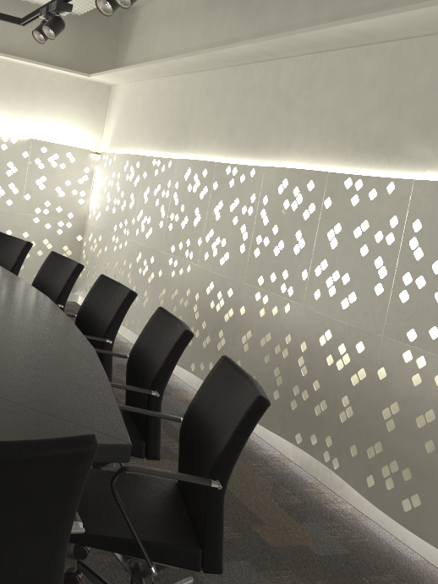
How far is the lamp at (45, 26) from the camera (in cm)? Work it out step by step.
Opposite edges: (56, 13), (39, 43)
Real size ≈ 19.1 cm
Size in pixels = √((56 - 39)² + (43 - 13)²) = 34 px
Focal length ≈ 750 px
Distance from the camera = focal length × real size / size in pixels = 750 × 19.1 / 34 = 421.3 cm
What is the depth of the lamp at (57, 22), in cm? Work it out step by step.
Opposite edges: (65, 0), (47, 39)
Real size ≈ 22.9 cm
Size in pixels = √((65 - 47)² + (39 - 0)²) = 43 px
Distance from the camera = focal length × real size / size in pixels = 750 × 22.9 / 43 = 399.4 cm
